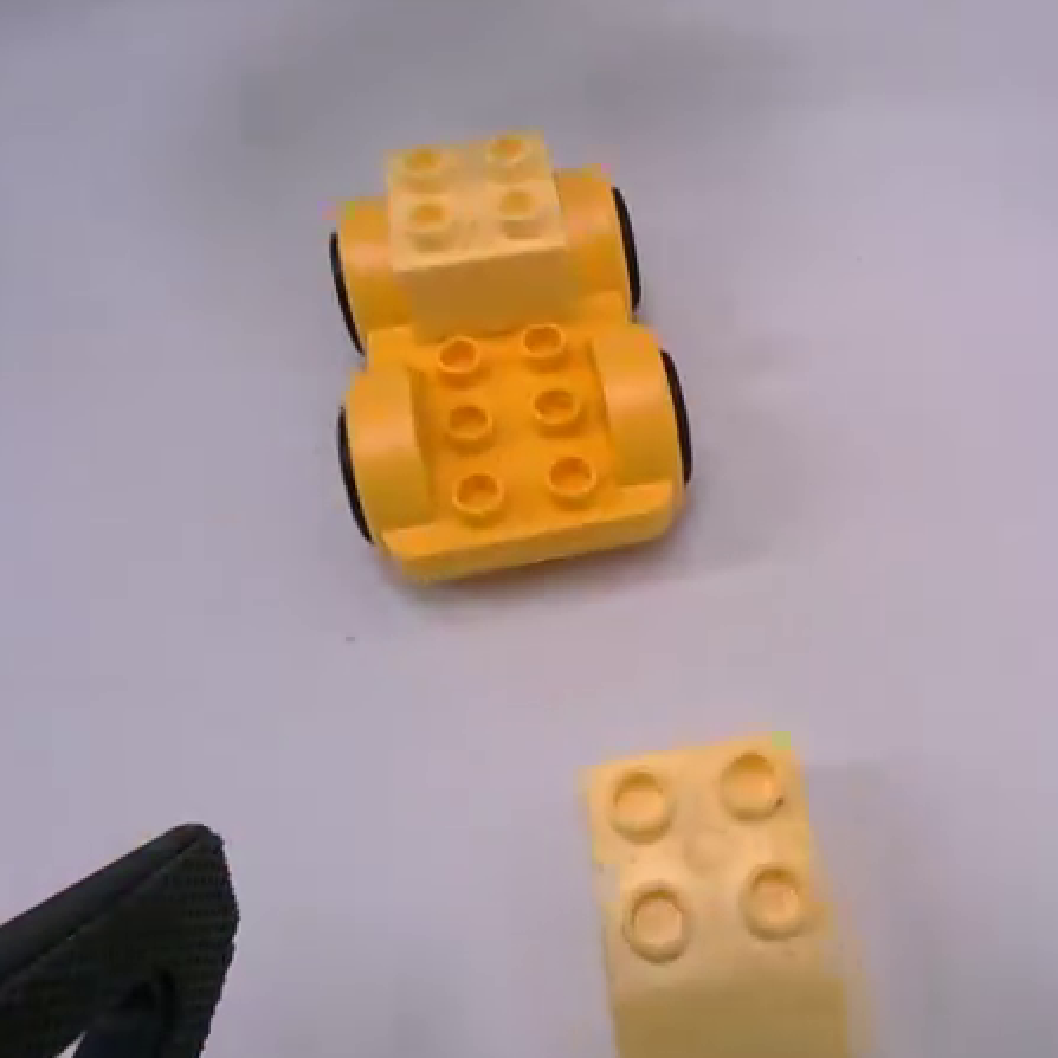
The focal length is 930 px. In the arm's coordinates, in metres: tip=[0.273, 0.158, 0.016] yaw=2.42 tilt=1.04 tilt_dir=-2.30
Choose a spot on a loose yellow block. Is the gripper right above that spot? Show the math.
Loose yellow block: pixel (730, 997)
Spot straight below the gripper: (666, 925)
Offset right in the image ≈ 0.008 m
Offset up in the image ≈ -0.008 m
Image right, in the arm's axes = (cos(yaw), sin(yaw)) = (cos(2.42), sin(2.42)) = (-0.751, 0.661)
Image up, in the arm's axes = (-sin(yaw), cos(yaw)) = (-0.661, -0.751)
Move = offset right * image right + offset up * image up = 0.008 * (-0.751, 0.661) + (-0.008) * (-0.661, -0.751) = (-0.001, 0.011) m
Goal = tip + move = (0.273, 0.158) + (-0.001, 0.011) = (0.272, 0.169) m
Length of the move = sqrt((-0.001)^2 + 0.011^2) = 0.011 m
Lined up (within 0.02 m)? 0.011 < 0.02, so yes
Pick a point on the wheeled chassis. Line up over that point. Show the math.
Wheeled chassis: pixel (521, 462)
Spot straight below the gripper: (666, 925)
Offset right in the image ≈ -0.025 m
Offset up in the image ≈ 0.078 m
Image right, in the arm's axes = (cos(yaw), sin(yaw)) = (cos(2.42), sin(2.42)) = (-0.751, 0.661)
Image up, in the arm's axes = (-sin(yaw), cos(yaw)) = (-0.661, -0.751)
Move = offset right * image right + offset up * image up = -0.025 * (-0.751, 0.661) + 0.078 * (-0.661, -0.751) = (-0.033, -0.075) m
Goal = tip + move = (0.273, 0.158) + (-0.033, -0.075) = (0.240, 0.083) m
Length of the move = sqrt((-0.033)^2 + (-0.075)^2) = 0.082 m
Lined up already (within 0.02 m)? 0.082 >= 0.02, so no
